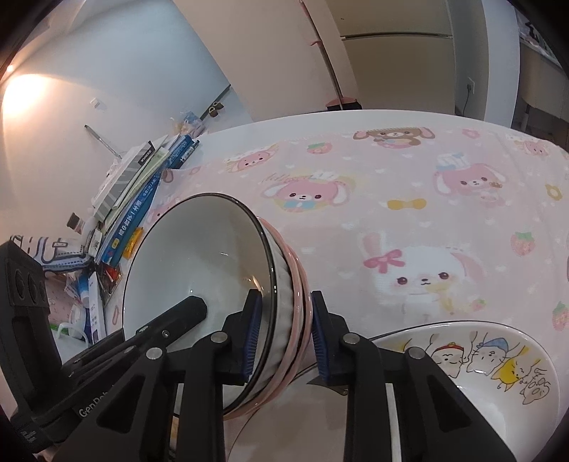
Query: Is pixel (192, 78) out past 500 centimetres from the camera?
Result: no
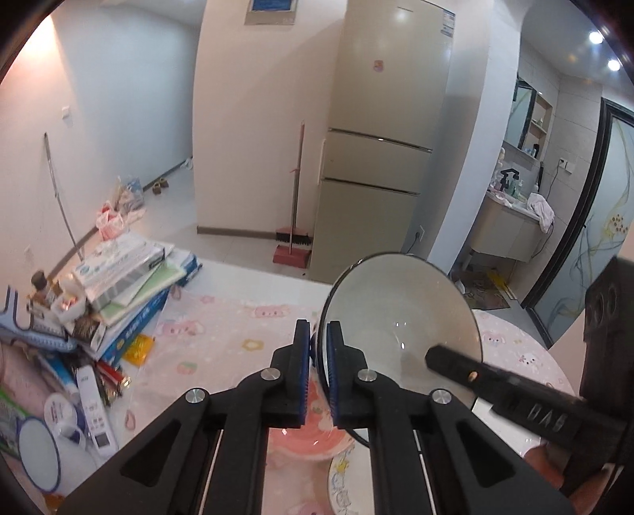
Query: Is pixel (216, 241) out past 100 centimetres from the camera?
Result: yes
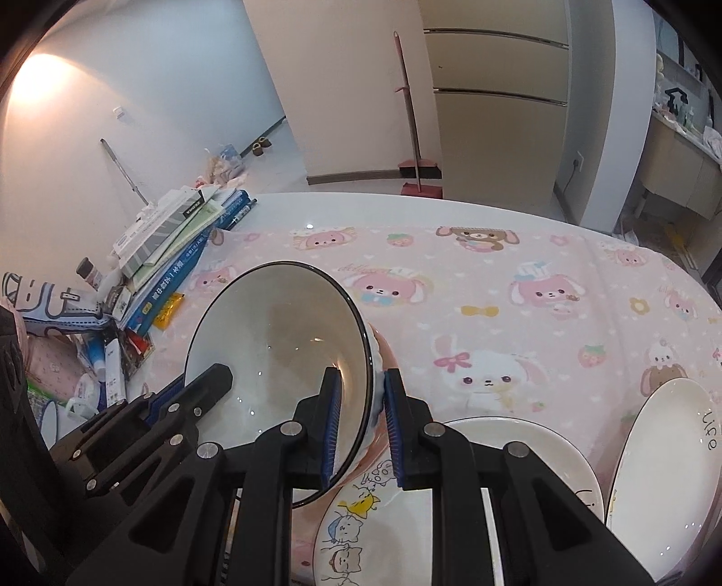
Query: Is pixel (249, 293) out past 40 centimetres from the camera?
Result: no
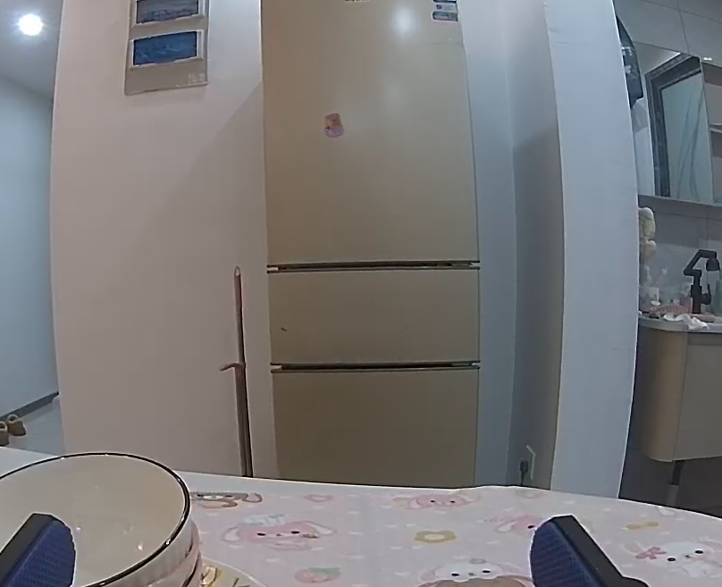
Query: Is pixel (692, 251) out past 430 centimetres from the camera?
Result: no
